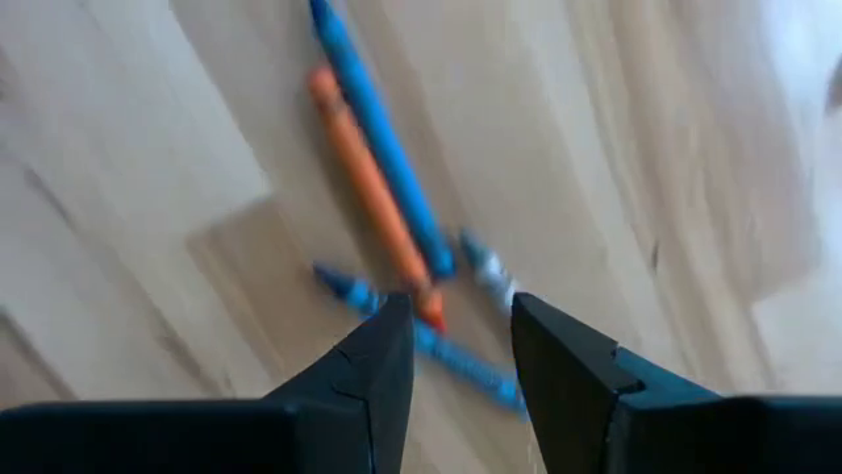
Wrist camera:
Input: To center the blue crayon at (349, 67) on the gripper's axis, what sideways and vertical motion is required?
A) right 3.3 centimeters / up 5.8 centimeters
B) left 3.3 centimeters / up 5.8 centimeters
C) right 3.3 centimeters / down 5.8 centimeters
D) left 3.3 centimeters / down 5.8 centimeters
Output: B
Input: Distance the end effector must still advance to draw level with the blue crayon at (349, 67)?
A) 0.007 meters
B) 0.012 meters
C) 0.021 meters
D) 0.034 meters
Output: D
